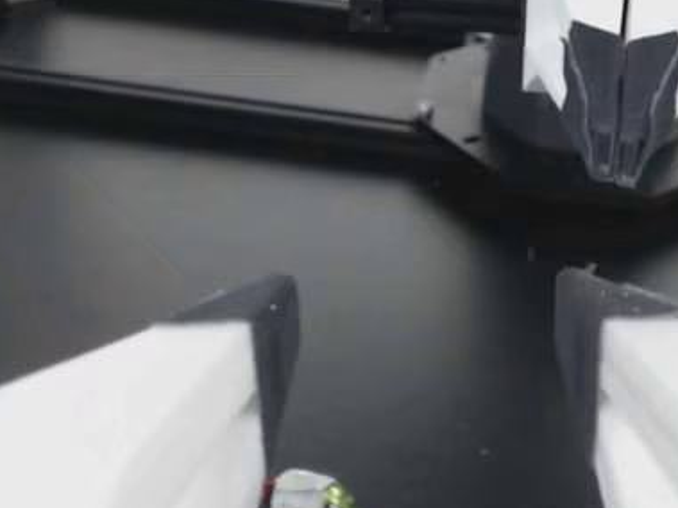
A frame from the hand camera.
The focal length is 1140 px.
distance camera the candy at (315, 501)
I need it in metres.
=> 0.433 m
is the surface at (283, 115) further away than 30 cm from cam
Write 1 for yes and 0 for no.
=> 1
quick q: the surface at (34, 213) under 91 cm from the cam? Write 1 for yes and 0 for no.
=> 1
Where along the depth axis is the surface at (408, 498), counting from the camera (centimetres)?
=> 45.5 cm
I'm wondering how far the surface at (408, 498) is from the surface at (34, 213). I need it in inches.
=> 10.7 in
